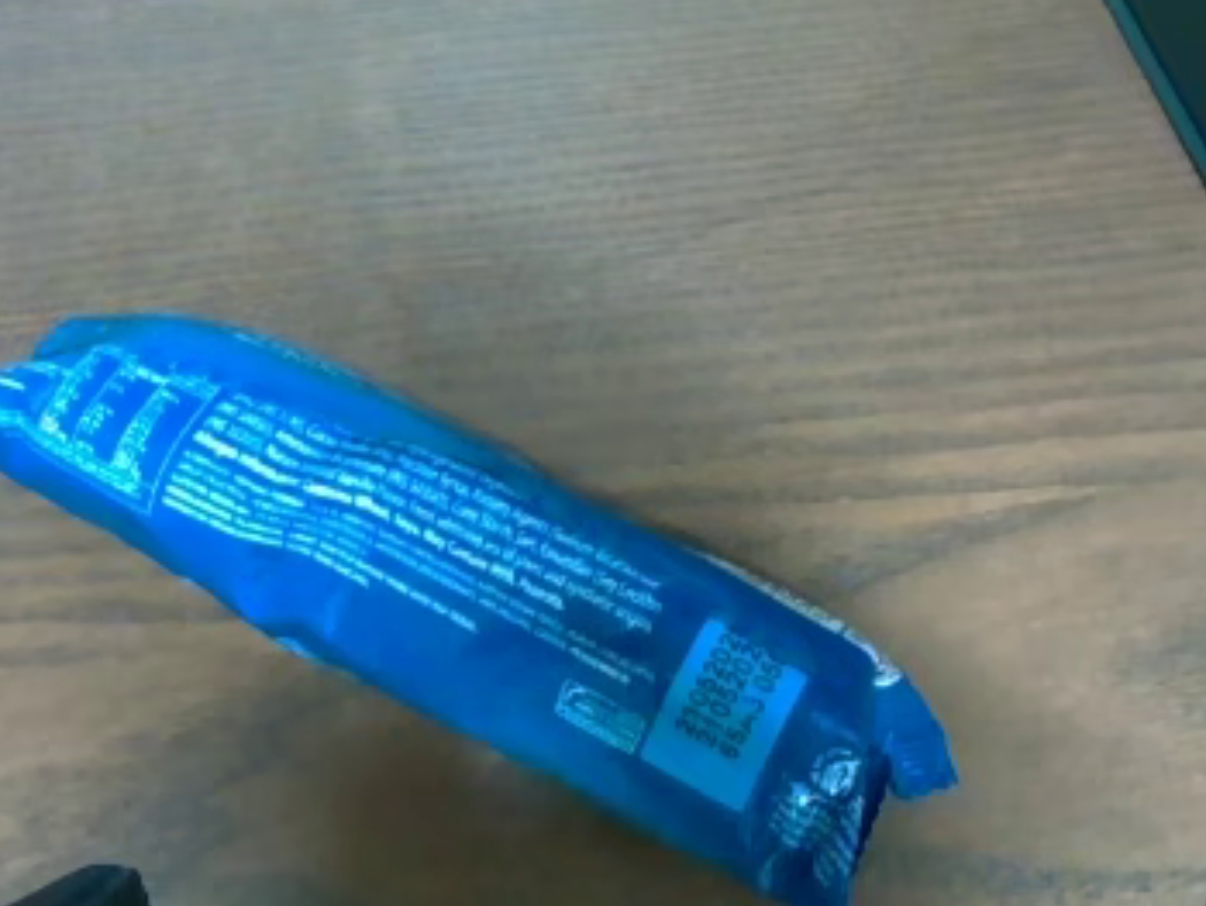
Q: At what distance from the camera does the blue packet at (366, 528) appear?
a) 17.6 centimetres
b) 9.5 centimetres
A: a
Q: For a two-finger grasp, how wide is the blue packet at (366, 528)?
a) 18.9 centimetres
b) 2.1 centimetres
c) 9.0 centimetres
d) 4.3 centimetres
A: d
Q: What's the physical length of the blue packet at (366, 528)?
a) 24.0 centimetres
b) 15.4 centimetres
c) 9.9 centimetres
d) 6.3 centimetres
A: b
